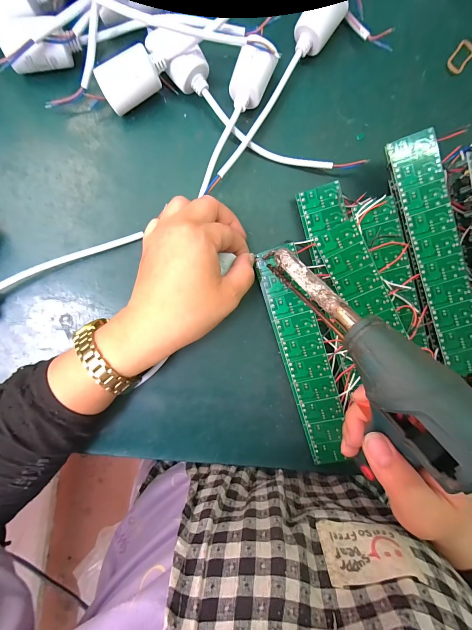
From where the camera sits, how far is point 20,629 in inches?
6.10

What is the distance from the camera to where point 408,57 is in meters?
0.262

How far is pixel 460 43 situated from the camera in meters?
0.264

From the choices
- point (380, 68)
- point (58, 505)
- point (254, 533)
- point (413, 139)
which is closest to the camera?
point (254, 533)

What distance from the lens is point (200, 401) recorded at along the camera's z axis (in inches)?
9.95

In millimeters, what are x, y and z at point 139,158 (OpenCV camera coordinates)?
(-83, -133, 236)

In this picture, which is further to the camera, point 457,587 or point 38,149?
point 38,149

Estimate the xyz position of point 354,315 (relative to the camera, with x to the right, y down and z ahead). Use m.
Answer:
(0.073, 0.000, 0.170)

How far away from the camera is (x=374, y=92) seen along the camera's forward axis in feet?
0.850

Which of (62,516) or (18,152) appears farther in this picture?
(62,516)

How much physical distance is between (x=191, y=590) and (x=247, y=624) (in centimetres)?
3.2

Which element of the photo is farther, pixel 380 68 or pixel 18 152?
pixel 380 68

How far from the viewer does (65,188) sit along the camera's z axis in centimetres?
23.0

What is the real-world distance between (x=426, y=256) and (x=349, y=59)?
195mm

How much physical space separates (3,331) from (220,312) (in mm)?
187

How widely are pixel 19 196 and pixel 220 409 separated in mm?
247

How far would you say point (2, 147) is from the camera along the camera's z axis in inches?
8.75

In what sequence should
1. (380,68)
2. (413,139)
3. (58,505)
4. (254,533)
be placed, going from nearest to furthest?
(254,533), (413,139), (380,68), (58,505)

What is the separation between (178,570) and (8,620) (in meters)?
0.098

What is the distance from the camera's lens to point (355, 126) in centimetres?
25.9

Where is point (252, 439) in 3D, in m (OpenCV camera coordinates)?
(0.015, 0.117, 0.261)

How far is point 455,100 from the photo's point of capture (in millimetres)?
272

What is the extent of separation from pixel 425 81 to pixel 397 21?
59 mm
